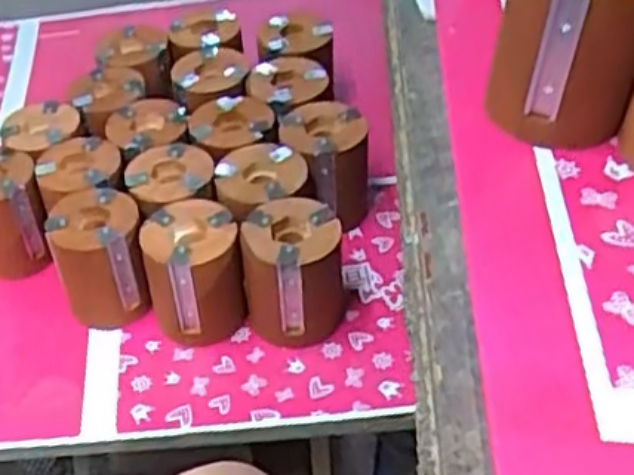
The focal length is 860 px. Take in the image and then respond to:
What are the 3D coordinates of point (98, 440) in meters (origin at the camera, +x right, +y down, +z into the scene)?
(-0.171, 0.159, 0.655)

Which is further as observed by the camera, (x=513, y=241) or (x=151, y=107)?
(x=151, y=107)

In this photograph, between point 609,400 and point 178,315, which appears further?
point 178,315

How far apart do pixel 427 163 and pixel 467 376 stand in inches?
6.34

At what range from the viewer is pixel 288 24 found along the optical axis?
985 mm

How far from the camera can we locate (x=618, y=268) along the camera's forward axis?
1.538 ft

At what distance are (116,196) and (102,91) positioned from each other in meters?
0.18

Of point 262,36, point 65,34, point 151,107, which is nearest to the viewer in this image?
point 151,107

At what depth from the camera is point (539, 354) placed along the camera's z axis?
0.42 m

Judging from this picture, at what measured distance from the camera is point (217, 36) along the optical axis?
37.40 inches

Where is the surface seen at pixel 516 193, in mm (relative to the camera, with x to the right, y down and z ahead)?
(111, -25, 515)

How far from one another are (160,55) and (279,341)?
0.37 m

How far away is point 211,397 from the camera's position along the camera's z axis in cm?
69.2

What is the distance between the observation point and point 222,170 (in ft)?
2.50

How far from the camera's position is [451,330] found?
1.439ft

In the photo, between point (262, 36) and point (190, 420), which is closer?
point (190, 420)

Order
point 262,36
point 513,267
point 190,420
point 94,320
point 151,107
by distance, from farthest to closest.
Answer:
point 262,36
point 151,107
point 94,320
point 190,420
point 513,267

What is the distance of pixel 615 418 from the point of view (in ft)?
1.31

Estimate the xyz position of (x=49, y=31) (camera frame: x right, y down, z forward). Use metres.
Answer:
(-0.367, -0.284, 1.154)

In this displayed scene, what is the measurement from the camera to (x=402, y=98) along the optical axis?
59.4 centimetres

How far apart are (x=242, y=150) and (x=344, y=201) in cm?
11.3

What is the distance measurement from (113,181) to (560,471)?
487 millimetres

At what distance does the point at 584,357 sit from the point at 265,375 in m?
0.34
